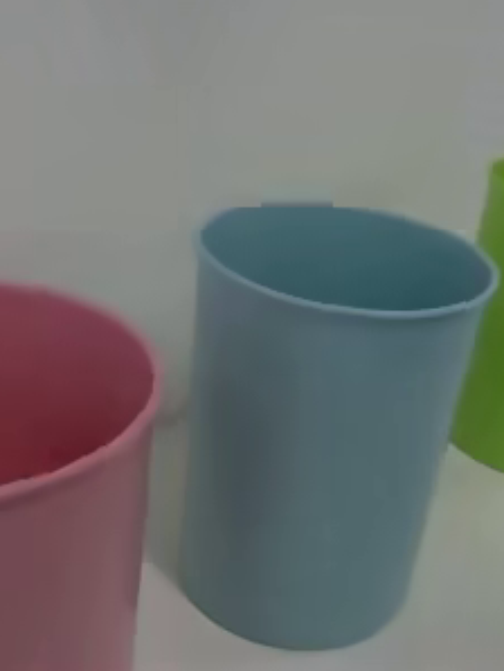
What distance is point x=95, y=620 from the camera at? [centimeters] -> 32.3 cm.
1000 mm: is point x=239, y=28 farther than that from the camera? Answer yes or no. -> No.
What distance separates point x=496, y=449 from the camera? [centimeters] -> 70.8 cm.
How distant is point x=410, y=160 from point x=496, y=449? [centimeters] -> 27.1 cm.
